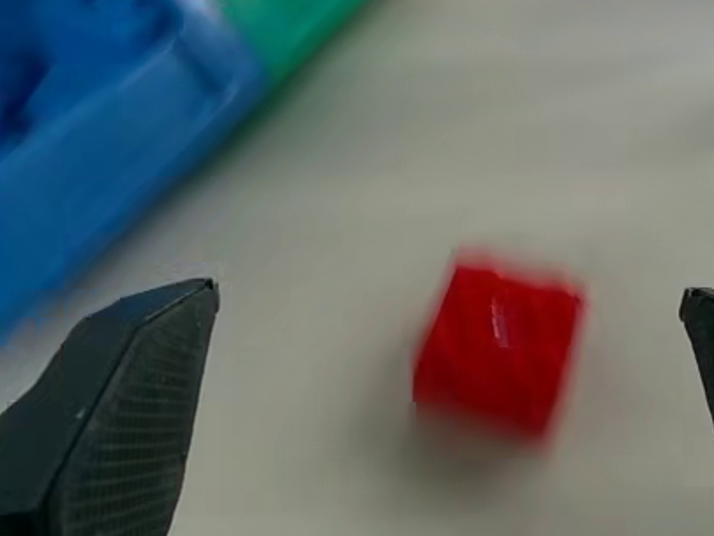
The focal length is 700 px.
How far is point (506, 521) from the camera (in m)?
0.13
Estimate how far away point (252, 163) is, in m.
0.21
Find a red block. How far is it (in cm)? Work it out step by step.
Position in the image: (494, 358)
Edges: (477, 419), (519, 270)
Size in the image = √((519 - 477)² + (419 - 270)²) = 155 px
Actual size ≈ 3.4 cm
Depth = focal length · actual size / size in the image = 700 · 3.4 / 155 = 15.4 cm
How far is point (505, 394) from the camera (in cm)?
14.2
